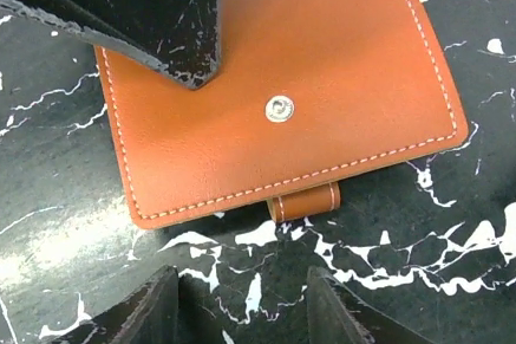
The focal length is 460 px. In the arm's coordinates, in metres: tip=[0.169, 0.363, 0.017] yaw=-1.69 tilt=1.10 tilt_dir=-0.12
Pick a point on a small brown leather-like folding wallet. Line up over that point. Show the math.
Small brown leather-like folding wallet: at (332, 89)
Where the gripper would land: (244, 283)
Gap right in the image: about 0.028 m
Gap up in the image: about 0.057 m
Image right, in the arm's axes = (cos(yaw), sin(yaw)) = (cos(-1.69), sin(-1.69)) = (-0.119, -0.993)
Image up, in the arm's axes = (-sin(yaw), cos(yaw)) = (0.993, -0.119)
Move = gap right * image right + gap up * image up = 0.028 * (-0.119, -0.993) + 0.057 * (0.993, -0.119) = (0.053, -0.035) m
Goal = tip + move = (0.169, 0.363) + (0.053, -0.035) = (0.222, 0.328) m
Length of the move = sqrt(0.053^2 + (-0.035)^2) = 0.064 m
Lined up before moving (within 0.02 m)? 0.064 >= 0.02, so no
